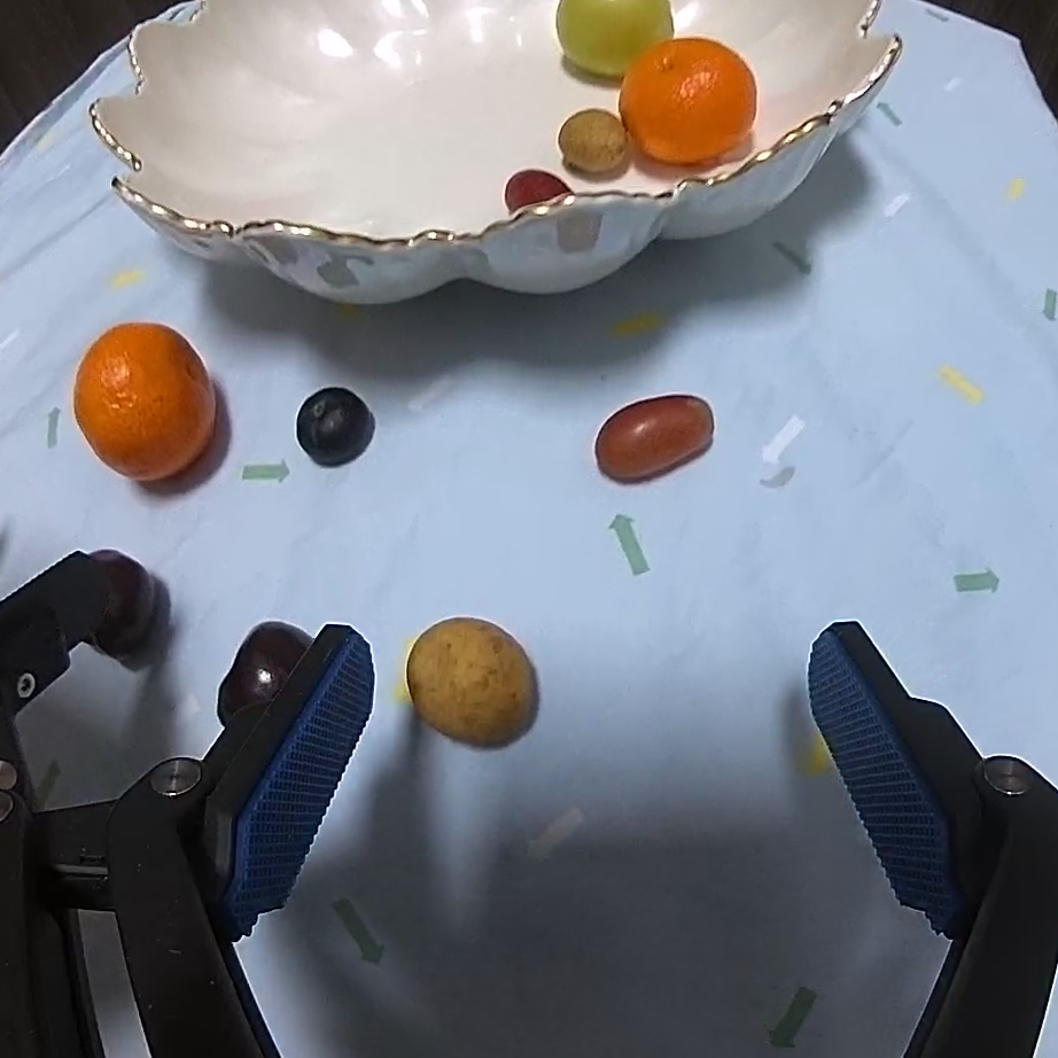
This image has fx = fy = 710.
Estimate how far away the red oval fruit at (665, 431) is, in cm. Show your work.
Actual size ≈ 3.2 cm
Opposite edges: (595, 460), (712, 413)
Apparent size = √((712 − 595)² + (460 − 413)²) = 126 px
Distance = focal length × actual size ÷ apparent size = 710 × 3.2 ÷ 126 = 18.0 cm
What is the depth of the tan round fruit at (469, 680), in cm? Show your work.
Actual size ≈ 2.9 cm
Opposite edges: (405, 659), (538, 703)
Apparent size = √((538 − 405)² + (703 − 659)²) = 140 px
Distance = focal length × actual size ÷ apparent size = 710 × 2.9 ÷ 140 = 14.7 cm
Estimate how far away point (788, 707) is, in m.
0.147
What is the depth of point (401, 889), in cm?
12.8
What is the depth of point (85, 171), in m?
0.262
